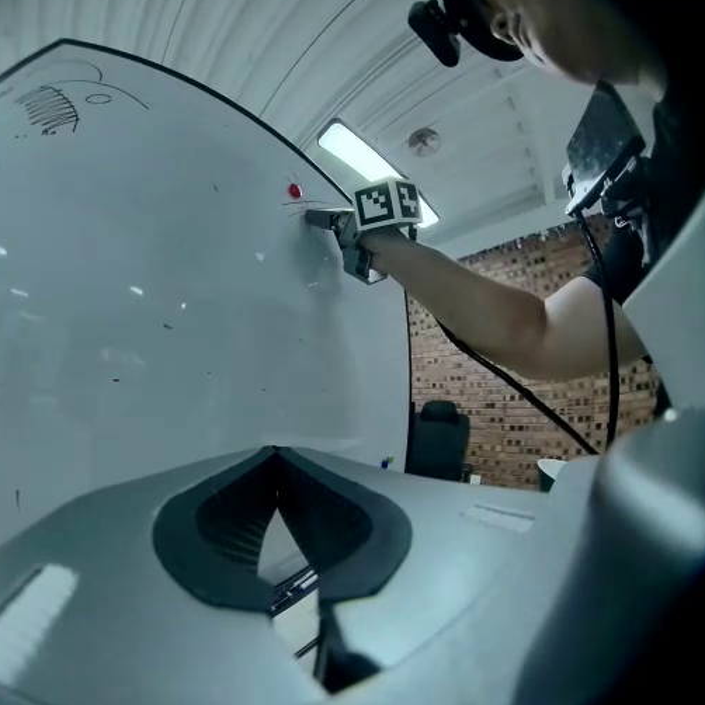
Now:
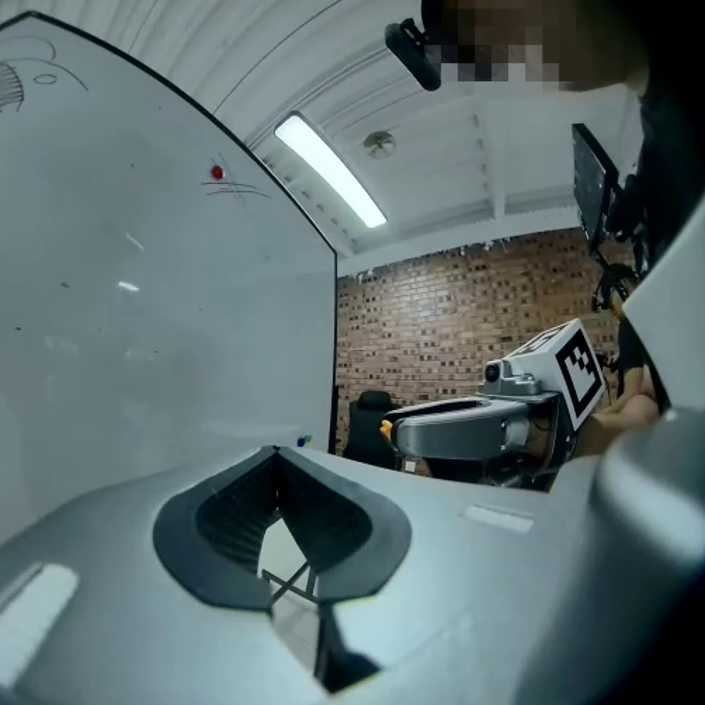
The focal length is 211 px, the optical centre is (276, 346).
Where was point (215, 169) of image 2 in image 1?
[292, 188]
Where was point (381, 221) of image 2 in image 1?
[433, 219]
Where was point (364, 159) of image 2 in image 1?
[410, 158]
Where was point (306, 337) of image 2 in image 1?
[386, 354]
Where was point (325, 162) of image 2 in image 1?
[372, 166]
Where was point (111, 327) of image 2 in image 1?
[221, 367]
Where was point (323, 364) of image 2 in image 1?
[398, 378]
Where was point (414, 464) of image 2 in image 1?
[480, 477]
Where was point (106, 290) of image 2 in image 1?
[212, 327]
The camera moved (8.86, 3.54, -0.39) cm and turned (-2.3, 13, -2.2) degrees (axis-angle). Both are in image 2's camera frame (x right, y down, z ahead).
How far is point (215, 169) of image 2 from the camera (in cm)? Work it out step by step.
Match in image 1: (292, 188)
Lens distortion: too large to triangulate
Depth by eye ≈ 34.9 cm
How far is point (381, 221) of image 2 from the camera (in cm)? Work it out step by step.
Match in image 1: (433, 219)
Lens distortion: too large to triangulate
Depth by eye ≈ 155.5 cm
